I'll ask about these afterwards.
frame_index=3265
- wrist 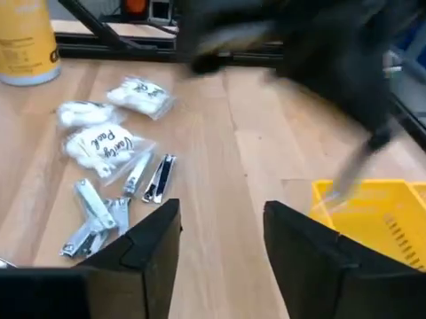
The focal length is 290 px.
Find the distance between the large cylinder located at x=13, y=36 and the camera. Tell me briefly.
Somewhere near 41.0 centimeters.
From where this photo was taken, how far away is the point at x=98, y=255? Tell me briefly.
Close to 6.2 centimeters.
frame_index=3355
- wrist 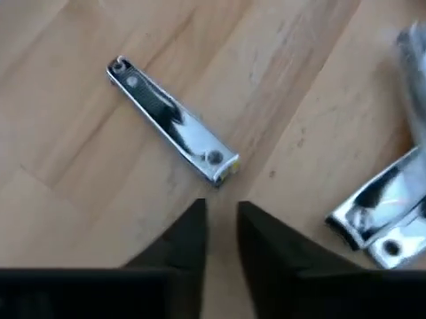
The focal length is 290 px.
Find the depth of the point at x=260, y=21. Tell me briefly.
14.7 centimeters.
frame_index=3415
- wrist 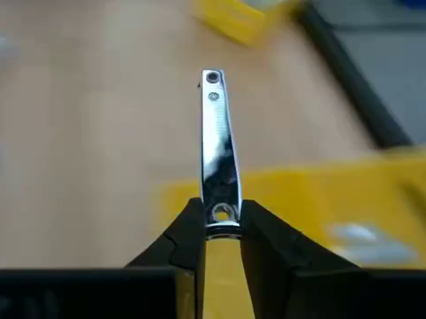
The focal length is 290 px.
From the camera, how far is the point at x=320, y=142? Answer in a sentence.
The depth is 32.4 centimeters.
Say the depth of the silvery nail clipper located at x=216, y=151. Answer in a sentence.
Its depth is about 11.1 centimeters.
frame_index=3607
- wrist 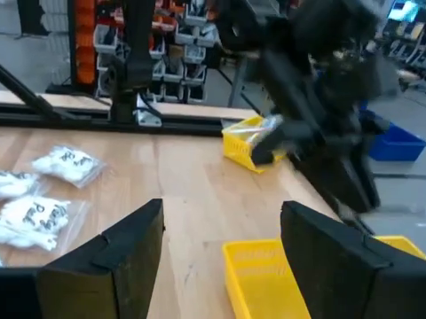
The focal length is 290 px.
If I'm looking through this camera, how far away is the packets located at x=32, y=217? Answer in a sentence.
The camera is 34.2 centimeters from the packets located at x=32, y=217.
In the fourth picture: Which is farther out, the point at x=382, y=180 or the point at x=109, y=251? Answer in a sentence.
The point at x=382, y=180 is farther.
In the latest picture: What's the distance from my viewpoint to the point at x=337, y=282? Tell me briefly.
Around 7.2 centimeters.
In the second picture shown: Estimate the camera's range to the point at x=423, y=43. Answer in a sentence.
The point at x=423, y=43 sits about 12.2 centimeters away.
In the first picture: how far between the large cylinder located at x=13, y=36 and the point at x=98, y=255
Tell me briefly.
Roughly 49.1 centimeters in a straight line.
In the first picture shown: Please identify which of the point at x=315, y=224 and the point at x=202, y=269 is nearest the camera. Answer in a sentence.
The nearer one is the point at x=315, y=224.
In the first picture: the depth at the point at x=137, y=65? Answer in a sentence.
It's about 55.9 centimeters away.
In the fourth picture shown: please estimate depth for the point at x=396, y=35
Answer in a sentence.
It's 502.1 centimeters away.
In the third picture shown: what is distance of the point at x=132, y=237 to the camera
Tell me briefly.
About 23.3 centimeters.
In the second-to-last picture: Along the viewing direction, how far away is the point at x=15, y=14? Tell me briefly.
Estimated at 34.7 centimeters.
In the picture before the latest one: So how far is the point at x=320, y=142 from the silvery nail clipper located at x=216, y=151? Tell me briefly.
24.4 centimeters or so.
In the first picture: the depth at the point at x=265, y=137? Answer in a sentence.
I'd say 45.5 centimeters.
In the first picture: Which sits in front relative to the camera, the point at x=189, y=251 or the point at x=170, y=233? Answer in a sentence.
The nearer one is the point at x=170, y=233.
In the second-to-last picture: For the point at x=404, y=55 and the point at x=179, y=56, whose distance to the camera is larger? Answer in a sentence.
The point at x=404, y=55 is the farther one.
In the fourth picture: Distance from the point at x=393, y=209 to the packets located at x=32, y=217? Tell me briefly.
roughly 238.2 centimeters
